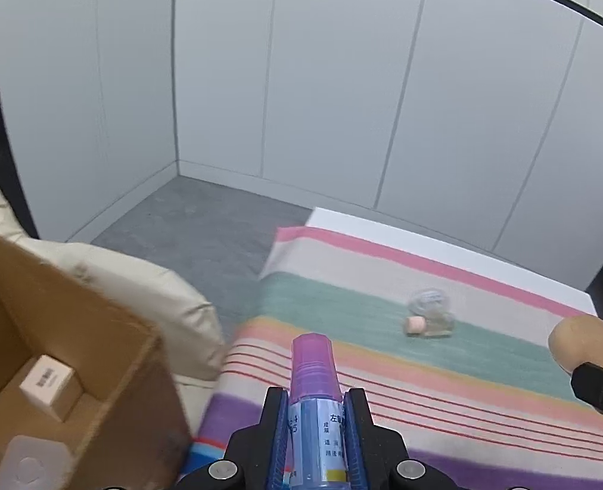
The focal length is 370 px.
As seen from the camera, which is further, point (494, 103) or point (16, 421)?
point (494, 103)

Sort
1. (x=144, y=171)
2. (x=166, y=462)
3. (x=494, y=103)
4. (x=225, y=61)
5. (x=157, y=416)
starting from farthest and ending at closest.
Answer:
(x=144, y=171), (x=225, y=61), (x=494, y=103), (x=166, y=462), (x=157, y=416)

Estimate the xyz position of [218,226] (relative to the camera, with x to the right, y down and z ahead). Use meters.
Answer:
(-0.304, -0.074, 1.322)

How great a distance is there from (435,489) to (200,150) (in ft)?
5.150

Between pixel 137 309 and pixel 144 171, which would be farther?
pixel 144 171

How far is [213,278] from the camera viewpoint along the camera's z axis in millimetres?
1112

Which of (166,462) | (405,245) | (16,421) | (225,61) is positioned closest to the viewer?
(166,462)

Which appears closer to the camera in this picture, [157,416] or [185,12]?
[157,416]

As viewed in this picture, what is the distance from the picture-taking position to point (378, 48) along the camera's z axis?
39.61 inches

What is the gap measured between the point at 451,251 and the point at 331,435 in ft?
1.697

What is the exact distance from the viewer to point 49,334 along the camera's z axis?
0.294m

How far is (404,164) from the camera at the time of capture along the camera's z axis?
3.904 feet

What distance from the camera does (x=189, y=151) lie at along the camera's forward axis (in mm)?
1515

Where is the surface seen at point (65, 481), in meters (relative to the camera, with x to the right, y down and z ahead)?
(-0.108, 0.099, 0.112)

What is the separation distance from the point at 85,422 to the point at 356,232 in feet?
1.509

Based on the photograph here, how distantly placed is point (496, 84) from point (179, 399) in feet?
3.704

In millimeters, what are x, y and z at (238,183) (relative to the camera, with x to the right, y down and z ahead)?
(-265, -261, 1515)

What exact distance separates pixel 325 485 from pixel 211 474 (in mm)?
36

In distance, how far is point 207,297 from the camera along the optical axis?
1.046 metres

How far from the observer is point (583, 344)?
0.141 metres

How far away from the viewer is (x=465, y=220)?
1.206 meters

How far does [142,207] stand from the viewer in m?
1.390

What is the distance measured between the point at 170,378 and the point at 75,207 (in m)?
1.133
